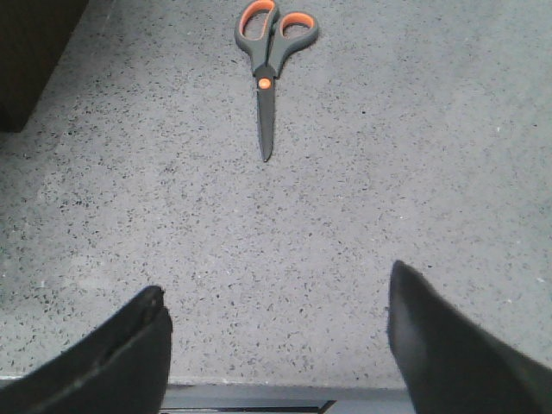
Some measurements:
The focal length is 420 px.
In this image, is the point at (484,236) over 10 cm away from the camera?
Yes
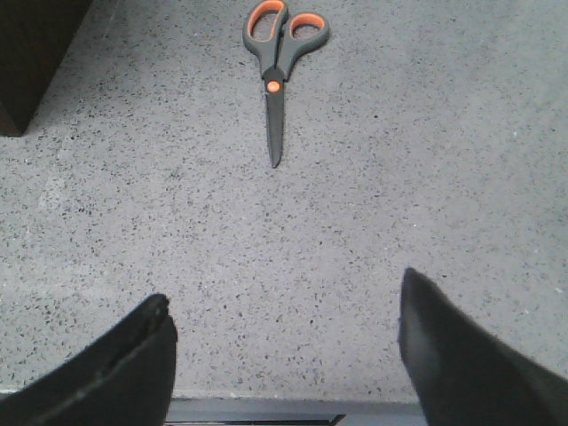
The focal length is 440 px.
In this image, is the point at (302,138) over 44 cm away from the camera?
No
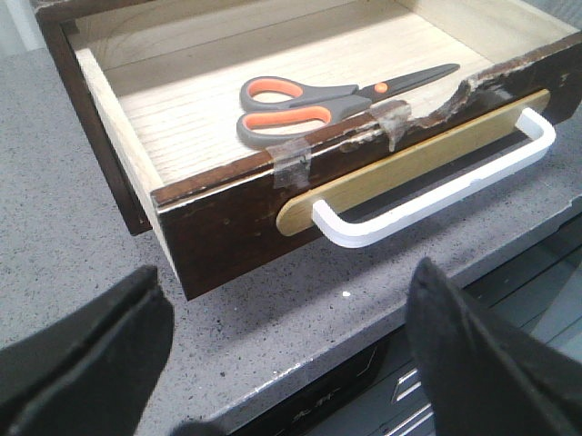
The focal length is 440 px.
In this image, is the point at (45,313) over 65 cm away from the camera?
No
